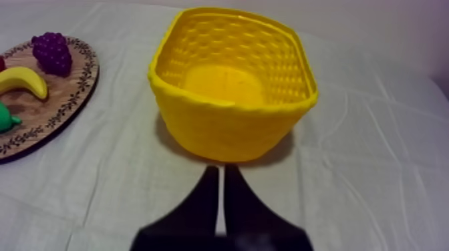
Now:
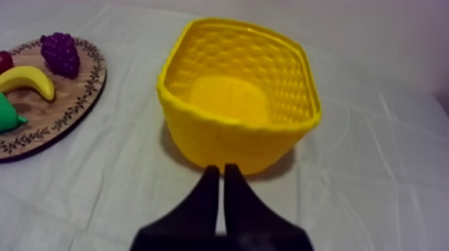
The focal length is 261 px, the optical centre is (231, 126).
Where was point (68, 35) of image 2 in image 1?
[59, 34]
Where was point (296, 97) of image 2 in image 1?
[291, 80]
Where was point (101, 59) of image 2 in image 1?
[93, 56]
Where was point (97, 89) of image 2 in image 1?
[90, 85]
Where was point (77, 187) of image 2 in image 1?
[72, 184]
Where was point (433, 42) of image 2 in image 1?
[427, 24]
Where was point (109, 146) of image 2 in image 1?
[104, 140]
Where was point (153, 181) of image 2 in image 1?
[149, 172]
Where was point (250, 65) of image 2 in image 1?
[243, 53]
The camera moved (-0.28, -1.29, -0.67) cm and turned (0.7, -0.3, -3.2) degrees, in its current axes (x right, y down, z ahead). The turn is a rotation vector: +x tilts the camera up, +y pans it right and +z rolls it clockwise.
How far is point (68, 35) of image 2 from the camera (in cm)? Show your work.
Match in image 1: (59, 34)
Lens distortion: too large to triangulate
Depth by eye ≈ 37.6 cm
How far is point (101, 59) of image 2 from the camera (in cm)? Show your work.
Match in image 1: (93, 56)
Lens distortion: too large to triangulate
Depth by eye ≈ 40.2 cm
